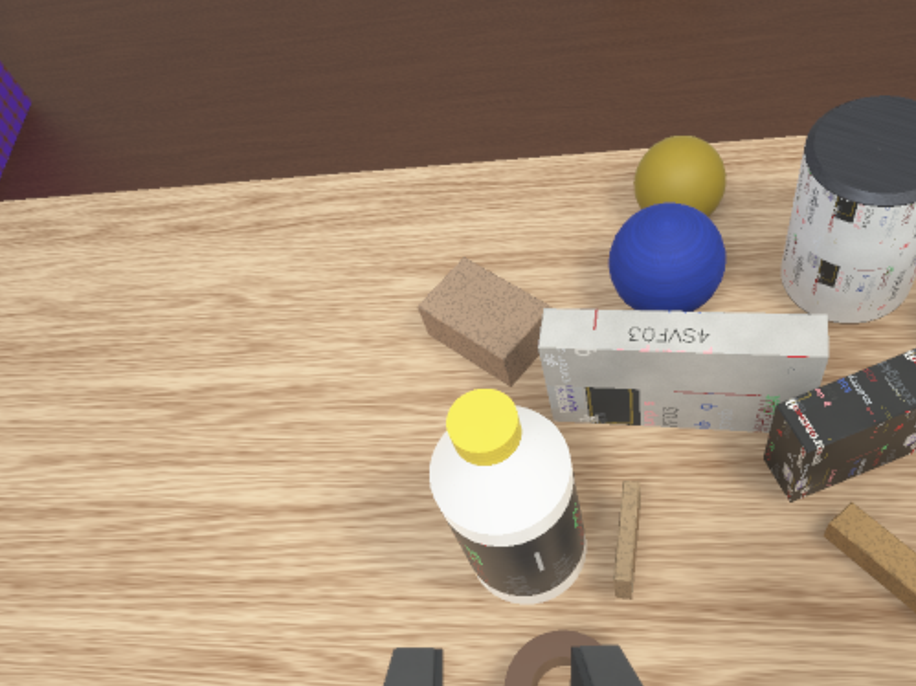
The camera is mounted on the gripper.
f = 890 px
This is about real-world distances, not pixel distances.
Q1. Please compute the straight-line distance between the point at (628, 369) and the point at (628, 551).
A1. About 9.4 cm

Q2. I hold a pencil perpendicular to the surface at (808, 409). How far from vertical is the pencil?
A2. About 0 degrees

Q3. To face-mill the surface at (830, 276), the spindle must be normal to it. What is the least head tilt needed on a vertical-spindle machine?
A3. About 90 degrees

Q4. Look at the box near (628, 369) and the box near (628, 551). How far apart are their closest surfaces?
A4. About 4.9 cm

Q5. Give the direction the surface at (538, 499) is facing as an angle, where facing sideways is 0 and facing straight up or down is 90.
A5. About 33 degrees

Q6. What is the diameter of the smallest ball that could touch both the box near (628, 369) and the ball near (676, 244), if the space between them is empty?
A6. About 3.6 cm

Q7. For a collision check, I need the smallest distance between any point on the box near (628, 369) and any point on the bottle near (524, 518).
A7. About 4.7 cm

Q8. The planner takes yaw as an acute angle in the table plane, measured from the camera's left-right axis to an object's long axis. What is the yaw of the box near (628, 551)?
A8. About 80 degrees

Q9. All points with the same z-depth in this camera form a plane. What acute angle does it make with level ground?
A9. About 35 degrees

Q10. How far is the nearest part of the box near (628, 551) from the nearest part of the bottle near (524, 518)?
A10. About 1.8 cm

